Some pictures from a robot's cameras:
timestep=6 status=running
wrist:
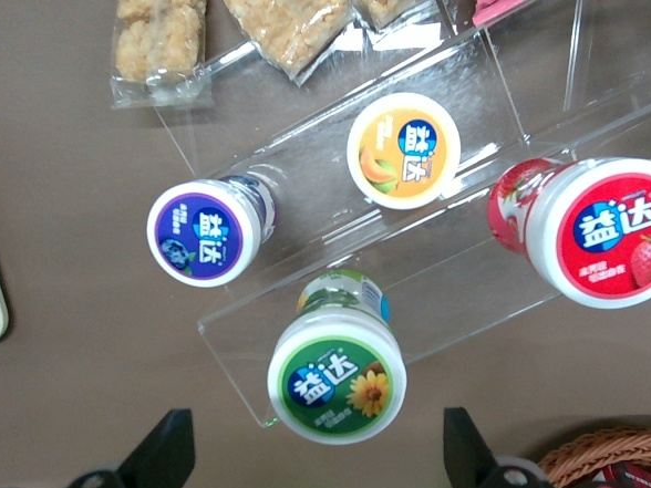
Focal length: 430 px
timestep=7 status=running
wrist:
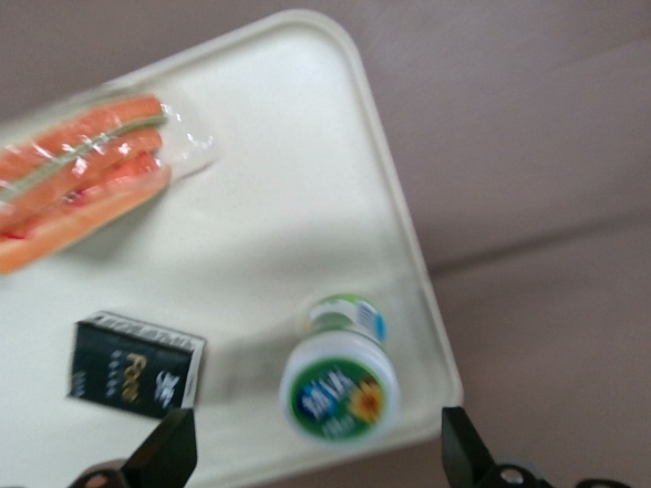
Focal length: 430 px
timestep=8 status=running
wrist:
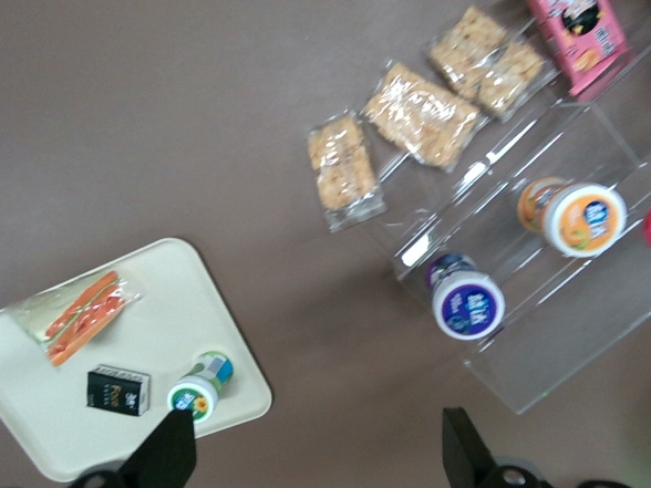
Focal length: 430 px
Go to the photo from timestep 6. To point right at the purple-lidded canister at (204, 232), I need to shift 64 mm to the left and 62 mm up.
